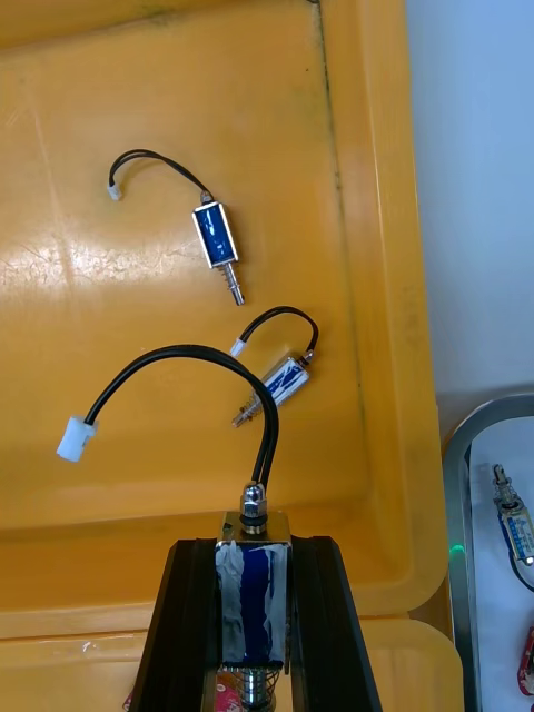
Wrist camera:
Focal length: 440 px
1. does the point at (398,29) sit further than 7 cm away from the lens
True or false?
True.
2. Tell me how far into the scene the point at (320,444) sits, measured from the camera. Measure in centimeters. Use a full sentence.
The camera is separated from the point at (320,444) by 25.0 cm.
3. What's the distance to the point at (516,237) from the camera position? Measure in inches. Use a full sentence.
Relative to the camera, the point at (516,237) sits at a depth of 8.9 in.
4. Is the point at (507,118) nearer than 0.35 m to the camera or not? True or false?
True.
